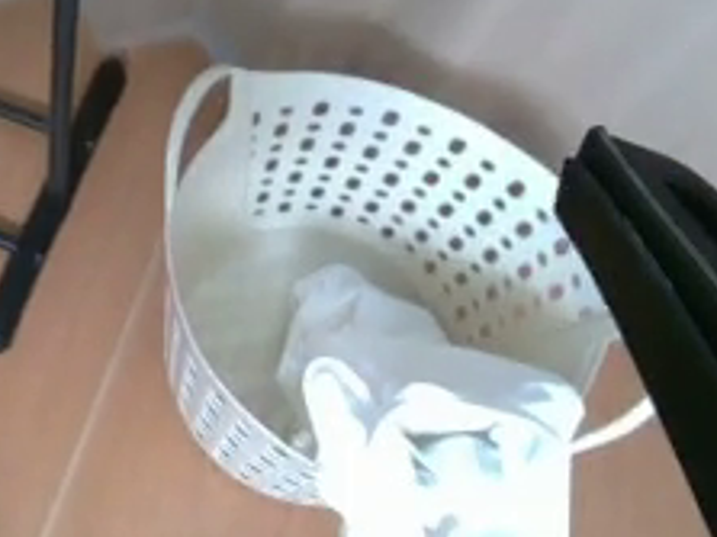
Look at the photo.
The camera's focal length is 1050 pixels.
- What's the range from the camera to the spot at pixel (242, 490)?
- Around 4.0 ft.
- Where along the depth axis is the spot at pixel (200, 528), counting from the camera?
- About 3.9 ft.
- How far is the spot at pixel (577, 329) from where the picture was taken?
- Looks like 3.5 ft.
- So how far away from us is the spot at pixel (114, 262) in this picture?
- 4.2 ft or so.
